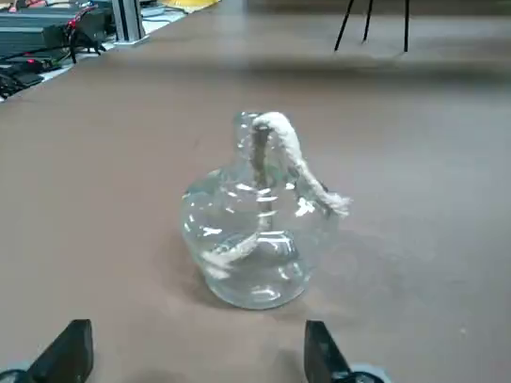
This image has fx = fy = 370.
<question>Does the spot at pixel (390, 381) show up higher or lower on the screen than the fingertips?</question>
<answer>lower</answer>
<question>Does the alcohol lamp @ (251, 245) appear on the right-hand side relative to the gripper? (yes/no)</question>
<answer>yes</answer>
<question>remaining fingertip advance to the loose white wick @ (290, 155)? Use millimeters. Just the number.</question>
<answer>5</answer>
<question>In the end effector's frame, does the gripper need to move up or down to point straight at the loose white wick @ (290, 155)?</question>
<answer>up</answer>
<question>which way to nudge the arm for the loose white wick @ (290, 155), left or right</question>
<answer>right</answer>
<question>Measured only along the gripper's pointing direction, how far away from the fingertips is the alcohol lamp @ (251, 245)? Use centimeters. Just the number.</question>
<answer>1.4</answer>
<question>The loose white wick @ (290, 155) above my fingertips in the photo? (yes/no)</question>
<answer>yes</answer>
